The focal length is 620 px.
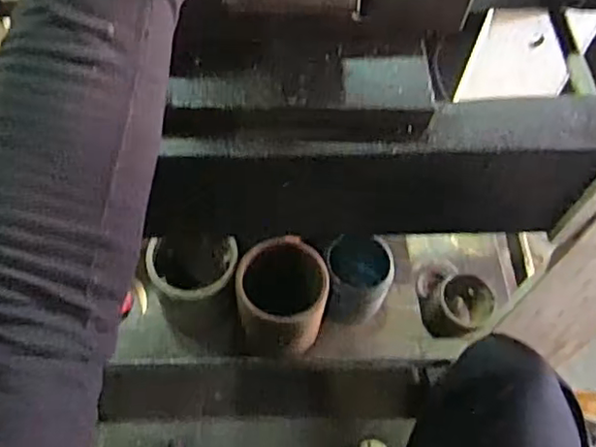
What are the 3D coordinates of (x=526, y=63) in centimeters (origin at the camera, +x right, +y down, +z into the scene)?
(27.6, -19.5, 76.5)

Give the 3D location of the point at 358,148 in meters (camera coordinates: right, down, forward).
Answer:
(0.043, -0.054, 0.448)

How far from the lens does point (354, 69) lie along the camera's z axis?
0.423 metres

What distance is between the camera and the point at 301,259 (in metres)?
0.845

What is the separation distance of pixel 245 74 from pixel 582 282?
15.53 inches

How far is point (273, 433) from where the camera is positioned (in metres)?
0.936

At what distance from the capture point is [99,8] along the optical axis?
0.839ft

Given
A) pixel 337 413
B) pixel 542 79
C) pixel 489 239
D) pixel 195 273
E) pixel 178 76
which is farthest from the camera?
pixel 489 239

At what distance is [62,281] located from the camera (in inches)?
10.02

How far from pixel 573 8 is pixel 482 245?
0.451 meters

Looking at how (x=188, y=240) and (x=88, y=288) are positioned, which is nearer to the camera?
(x=88, y=288)

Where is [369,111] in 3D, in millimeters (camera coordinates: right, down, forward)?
(49, -78, 428)

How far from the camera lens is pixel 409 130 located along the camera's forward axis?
0.435 m

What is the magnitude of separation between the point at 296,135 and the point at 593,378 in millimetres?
817

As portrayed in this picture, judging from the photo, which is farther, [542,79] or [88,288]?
[542,79]

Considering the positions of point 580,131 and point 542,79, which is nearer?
point 580,131

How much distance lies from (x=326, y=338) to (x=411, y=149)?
48.6 centimetres

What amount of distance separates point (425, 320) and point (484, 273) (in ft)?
0.494

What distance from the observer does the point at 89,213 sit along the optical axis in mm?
261

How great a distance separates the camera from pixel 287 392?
958 millimetres

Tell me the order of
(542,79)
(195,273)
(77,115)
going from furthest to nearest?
(195,273), (542,79), (77,115)

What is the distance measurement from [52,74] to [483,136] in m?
0.294

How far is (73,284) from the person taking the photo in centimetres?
25.7
